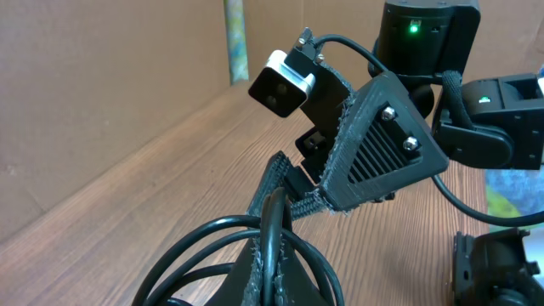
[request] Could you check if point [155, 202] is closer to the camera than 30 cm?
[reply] No.
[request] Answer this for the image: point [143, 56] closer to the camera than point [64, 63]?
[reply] No.
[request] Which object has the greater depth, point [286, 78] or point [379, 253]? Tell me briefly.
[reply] Measured from the camera, the farther of point [286, 78] and point [379, 253] is point [379, 253].
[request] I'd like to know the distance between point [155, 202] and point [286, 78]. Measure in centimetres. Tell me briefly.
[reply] The vector from point [155, 202] to point [286, 78] has a length of 48.5 cm.
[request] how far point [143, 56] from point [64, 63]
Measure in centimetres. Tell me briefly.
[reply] Going straight from point [143, 56] to point [64, 63] covers 17.6 cm.
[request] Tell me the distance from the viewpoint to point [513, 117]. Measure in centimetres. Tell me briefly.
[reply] In this image, the depth of point [513, 117] is roughly 19.5 cm.
